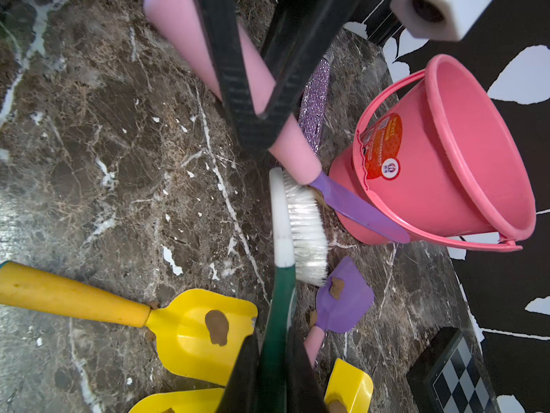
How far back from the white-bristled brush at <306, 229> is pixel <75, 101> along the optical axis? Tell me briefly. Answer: 0.10 m farther.
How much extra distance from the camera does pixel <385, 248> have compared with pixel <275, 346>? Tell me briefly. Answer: Roughly 0.33 m.
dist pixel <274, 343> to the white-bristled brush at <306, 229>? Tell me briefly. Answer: 0.06 m
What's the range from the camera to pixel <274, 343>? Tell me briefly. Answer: Roughly 0.08 m.
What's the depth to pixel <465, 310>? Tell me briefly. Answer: That's 0.48 m.
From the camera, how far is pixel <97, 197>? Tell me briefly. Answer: Looks like 0.21 m.
